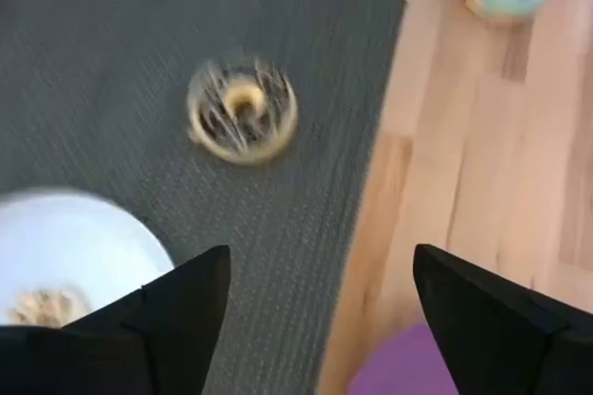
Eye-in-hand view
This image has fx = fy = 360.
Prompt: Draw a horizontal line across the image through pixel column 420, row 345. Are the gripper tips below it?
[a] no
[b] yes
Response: [a] no

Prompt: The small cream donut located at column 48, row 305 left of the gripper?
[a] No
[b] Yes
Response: [b] Yes

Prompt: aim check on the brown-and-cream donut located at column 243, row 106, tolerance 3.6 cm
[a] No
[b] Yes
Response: [a] No

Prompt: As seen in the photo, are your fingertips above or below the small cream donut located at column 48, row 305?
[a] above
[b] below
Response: [a] above

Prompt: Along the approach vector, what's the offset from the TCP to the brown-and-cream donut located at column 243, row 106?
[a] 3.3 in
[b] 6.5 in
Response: [b] 6.5 in

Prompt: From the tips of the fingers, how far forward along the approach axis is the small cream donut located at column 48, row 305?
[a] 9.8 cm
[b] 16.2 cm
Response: [a] 9.8 cm

